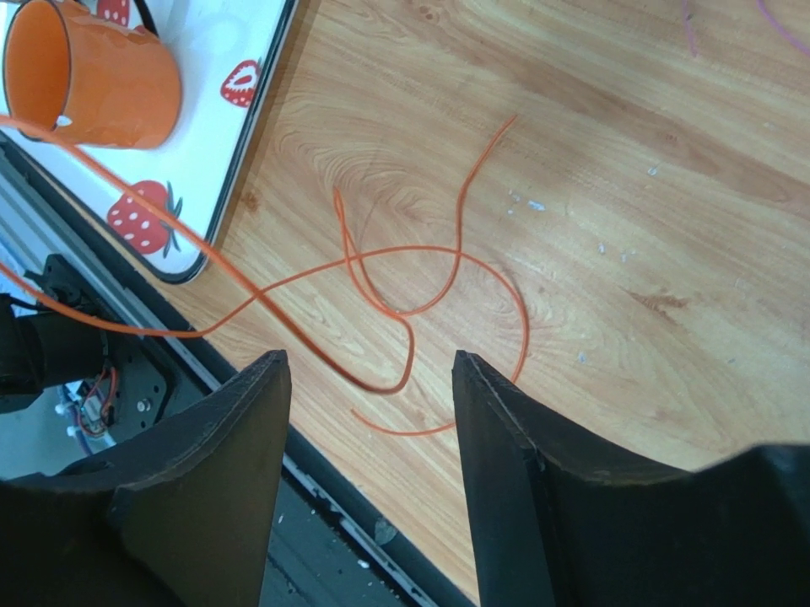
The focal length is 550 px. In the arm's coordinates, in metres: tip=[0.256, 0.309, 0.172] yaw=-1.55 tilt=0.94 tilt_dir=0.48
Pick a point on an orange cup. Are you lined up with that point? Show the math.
Orange cup: at (91, 72)
Going straight down, the gripper lands at: (532, 314)
Offset right in the image ≈ -0.252 m
Offset up in the image ≈ 0.147 m
Image right, in the arm's axes = (cos(yaw), sin(yaw)) = (cos(-1.55), sin(-1.55)) = (0.021, -1.000)
Image up, in the arm's axes = (-sin(yaw), cos(yaw)) = (1.000, 0.021)
Move = offset right × image right + offset up × image up = -0.252 × (0.021, -1.000) + 0.147 × (1.000, 0.021) = (0.142, 0.255) m
New position = tip + move = (0.256, 0.309) + (0.142, 0.255) = (0.398, 0.564) m
Length of the move = √(0.142² + 0.255²) = 0.292 m
Lined up (within 0.02 m)? 0.292 ≥ 0.02, so no
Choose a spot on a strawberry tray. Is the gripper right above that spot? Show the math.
Strawberry tray: at (222, 36)
Going straight down, the gripper lands at: (532, 314)
Offset right in the image ≈ -0.210 m
Offset up in the image ≈ 0.183 m
Image right, in the arm's axes = (cos(yaw), sin(yaw)) = (cos(-1.55), sin(-1.55)) = (0.021, -1.000)
Image up, in the arm's axes = (-sin(yaw), cos(yaw)) = (1.000, 0.021)
Move = offset right × image right + offset up × image up = -0.210 × (0.021, -1.000) + 0.183 × (1.000, 0.021) = (0.179, 0.214) m
New position = tip + move = (0.256, 0.309) + (0.179, 0.214) = (0.435, 0.523) m
Length of the move = √(0.179² + 0.214²) = 0.279 m
Lined up (within 0.02 m)? 0.279 ≥ 0.02, so no
